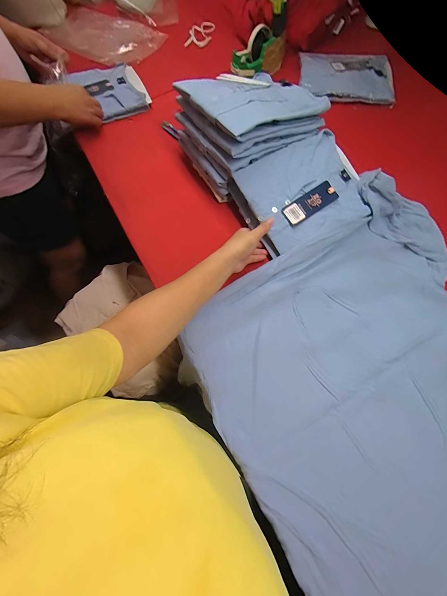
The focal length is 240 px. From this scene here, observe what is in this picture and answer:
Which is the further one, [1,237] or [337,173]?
[1,237]

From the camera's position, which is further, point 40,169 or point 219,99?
point 40,169

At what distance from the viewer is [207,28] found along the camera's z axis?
2.841 ft

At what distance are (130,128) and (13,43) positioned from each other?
33.7 centimetres

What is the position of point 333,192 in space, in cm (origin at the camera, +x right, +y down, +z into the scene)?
(22.6, -21.6, 50.1)

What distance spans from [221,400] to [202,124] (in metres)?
0.540

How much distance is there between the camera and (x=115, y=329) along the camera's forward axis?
32.1 cm

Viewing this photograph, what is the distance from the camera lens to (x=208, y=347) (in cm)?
46.3

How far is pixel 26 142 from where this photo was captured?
643 millimetres

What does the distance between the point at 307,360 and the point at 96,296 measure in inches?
24.43

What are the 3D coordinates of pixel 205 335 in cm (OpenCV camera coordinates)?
(-3.5, 7.2, 46.9)

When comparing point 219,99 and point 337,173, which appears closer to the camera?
point 219,99

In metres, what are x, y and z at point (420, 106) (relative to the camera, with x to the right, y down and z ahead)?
(0.548, -0.532, 0.681)

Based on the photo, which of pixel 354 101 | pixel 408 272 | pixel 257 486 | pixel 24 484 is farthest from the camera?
pixel 354 101

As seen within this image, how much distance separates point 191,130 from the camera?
51.9 centimetres

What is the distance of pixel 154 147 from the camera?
674 millimetres

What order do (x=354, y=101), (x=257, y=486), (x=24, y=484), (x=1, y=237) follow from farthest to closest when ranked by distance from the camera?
(x=1, y=237)
(x=354, y=101)
(x=257, y=486)
(x=24, y=484)

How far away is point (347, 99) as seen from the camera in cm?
66.8

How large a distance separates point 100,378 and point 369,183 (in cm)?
58.4

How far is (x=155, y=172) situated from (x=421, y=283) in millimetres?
688

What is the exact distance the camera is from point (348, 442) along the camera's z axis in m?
0.405

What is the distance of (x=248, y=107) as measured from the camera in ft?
1.506

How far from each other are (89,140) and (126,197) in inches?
7.61
